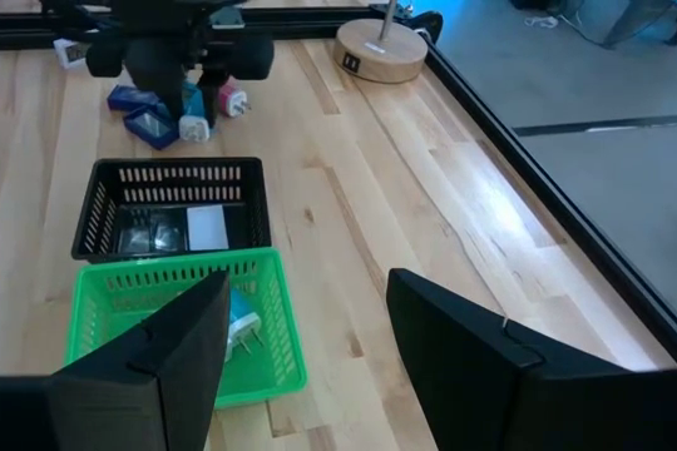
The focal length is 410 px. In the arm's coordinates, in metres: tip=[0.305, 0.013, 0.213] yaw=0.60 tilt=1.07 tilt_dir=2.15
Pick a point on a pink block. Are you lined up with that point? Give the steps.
Pink block: at (235, 103)
Going straight down, the gripper lands: below the image
Error right in the image ≈ -0.062 m
Error up in the image ≈ 0.388 m
Image right, in the arm's axes = (cos(yaw), sin(yaw)) = (cos(0.60), sin(0.60)) = (0.825, 0.565)
Image up, in the arm's axes = (-sin(yaw), cos(yaw)) = (-0.565, 0.825)
Move = error right × image right + error up × image up = -0.062 × (0.825, 0.565) + 0.388 × (-0.565, 0.825) = (-0.270, 0.285) m
Target = tip + move = (0.305, 0.013) + (-0.270, 0.285) = (0.035, 0.298) m
Distance to move = √((-0.270)² + 0.285²) = 0.393 m
Lined up (within 0.02 m)? 0.393 ≥ 0.02, so no
